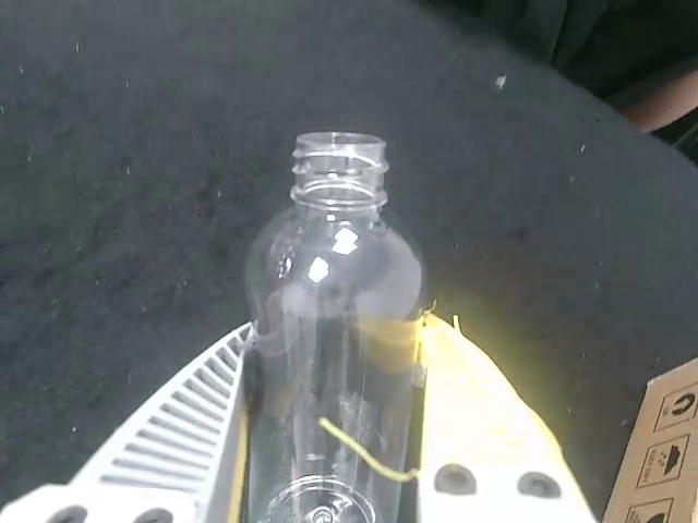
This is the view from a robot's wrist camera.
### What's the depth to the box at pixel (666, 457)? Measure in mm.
Around 202 millimeters.

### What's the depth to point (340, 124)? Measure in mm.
Around 296 millimeters.

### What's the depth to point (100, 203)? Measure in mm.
Around 232 millimeters.

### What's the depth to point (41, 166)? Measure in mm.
Around 235 millimeters.

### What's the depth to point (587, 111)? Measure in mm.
Around 366 millimeters.

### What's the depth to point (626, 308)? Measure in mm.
Around 270 millimeters.

